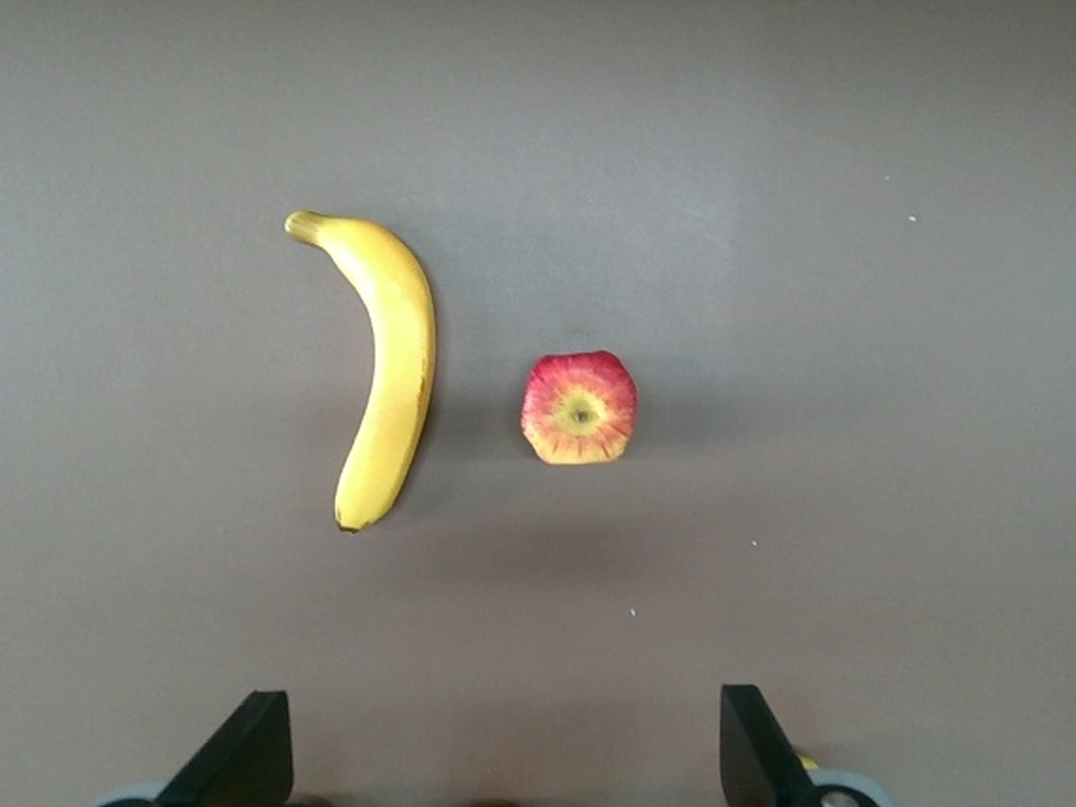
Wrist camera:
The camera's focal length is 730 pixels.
| the banana at pixel (375, 261) z-depth (cm) | 41.0 |
| the apple at pixel (581, 396) measured width (cm) | 6.1 |
| sensor-to-apple at pixel (581, 396) distance (cm) | 39.3 |
